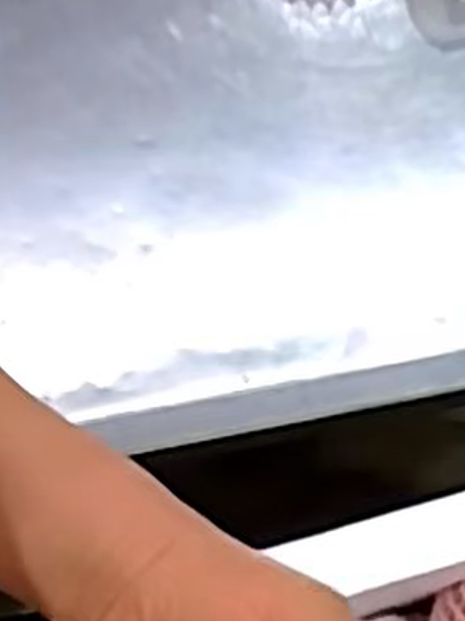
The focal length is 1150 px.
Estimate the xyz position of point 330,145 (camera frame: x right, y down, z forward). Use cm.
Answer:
(5.1, -8.7, 61.9)

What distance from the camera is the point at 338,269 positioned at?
588mm

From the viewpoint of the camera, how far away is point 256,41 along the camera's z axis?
65.3 centimetres

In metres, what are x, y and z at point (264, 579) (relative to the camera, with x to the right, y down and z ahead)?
(0.010, 0.082, 0.350)

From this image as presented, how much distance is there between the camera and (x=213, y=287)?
57.6 centimetres

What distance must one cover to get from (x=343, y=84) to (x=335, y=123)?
0.027m

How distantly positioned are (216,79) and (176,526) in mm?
330

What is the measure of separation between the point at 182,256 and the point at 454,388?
5.82 inches

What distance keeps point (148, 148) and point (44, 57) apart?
89mm

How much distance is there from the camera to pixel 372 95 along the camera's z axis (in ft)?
2.085

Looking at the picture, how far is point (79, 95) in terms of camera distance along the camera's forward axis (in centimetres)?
62.3

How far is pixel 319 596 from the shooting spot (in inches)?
13.37

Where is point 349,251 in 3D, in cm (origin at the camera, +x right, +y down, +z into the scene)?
(5.9, -3.0, 59.2)

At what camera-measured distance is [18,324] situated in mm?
567

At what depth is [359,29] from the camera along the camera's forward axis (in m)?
0.656

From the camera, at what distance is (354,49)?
0.651 meters

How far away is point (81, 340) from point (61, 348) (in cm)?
1.0
